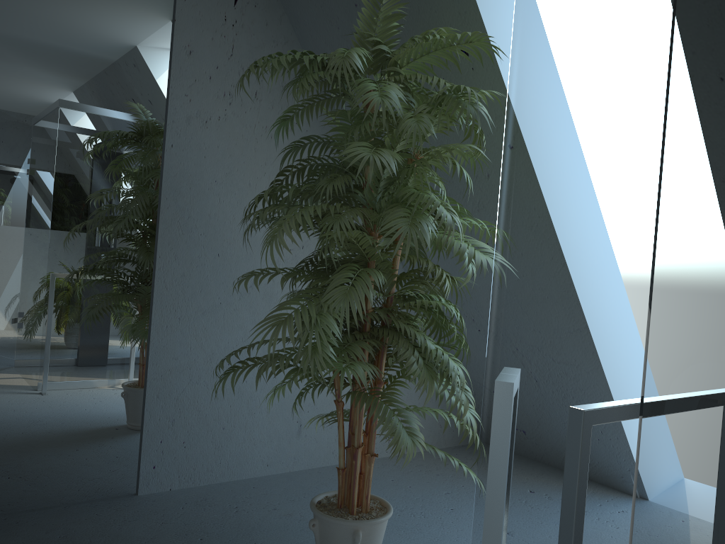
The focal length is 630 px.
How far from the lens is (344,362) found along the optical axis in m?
1.98

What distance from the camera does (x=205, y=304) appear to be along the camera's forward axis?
114 inches

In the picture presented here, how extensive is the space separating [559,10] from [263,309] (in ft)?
8.90

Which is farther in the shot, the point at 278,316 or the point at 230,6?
the point at 230,6

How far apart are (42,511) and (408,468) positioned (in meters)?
1.79

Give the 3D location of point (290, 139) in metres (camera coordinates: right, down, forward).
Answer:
(-0.36, -0.66, 3.12)

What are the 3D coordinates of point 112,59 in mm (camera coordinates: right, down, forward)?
(-1036, -880, 2606)

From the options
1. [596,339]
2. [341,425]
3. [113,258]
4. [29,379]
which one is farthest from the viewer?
[113,258]

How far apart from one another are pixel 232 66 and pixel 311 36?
0.42 m

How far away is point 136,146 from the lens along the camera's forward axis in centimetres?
268

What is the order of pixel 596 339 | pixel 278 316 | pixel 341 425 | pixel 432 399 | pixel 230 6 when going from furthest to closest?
pixel 432 399
pixel 230 6
pixel 341 425
pixel 278 316
pixel 596 339

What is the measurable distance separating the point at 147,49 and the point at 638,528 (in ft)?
9.03

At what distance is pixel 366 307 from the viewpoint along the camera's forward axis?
6.77ft

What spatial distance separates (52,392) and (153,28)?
1.58 meters

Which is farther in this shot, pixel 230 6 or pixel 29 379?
pixel 230 6

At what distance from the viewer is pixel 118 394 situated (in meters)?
2.69

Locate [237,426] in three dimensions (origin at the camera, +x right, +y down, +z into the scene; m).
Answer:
(-0.60, 0.74, 3.02)

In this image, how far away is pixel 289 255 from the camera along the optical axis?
3.15 meters

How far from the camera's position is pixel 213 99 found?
2.86 metres

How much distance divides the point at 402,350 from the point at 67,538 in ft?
4.76

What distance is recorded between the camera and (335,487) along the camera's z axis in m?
3.04

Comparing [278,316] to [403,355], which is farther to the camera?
[403,355]

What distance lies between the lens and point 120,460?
2.71 m
